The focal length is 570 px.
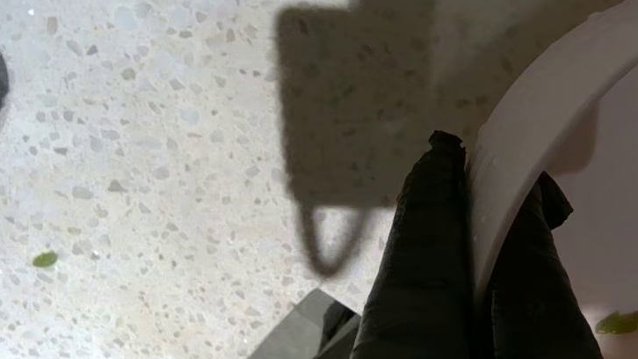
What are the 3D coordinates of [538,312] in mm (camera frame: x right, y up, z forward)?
(34, -20, 83)

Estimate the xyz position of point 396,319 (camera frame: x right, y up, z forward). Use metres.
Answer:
(0.012, -0.021, 0.084)

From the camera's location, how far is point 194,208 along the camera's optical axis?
0.611 feet

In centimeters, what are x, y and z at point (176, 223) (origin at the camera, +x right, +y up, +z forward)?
(-4.4, -1.4, 19.0)

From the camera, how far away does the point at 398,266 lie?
0.094 m

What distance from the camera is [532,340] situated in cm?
7.8

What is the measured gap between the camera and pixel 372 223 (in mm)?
176

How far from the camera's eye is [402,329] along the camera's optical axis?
8.2cm

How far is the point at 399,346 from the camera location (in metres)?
0.080

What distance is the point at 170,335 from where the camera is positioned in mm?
214

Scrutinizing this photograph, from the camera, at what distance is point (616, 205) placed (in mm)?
157

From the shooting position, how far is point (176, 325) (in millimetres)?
211
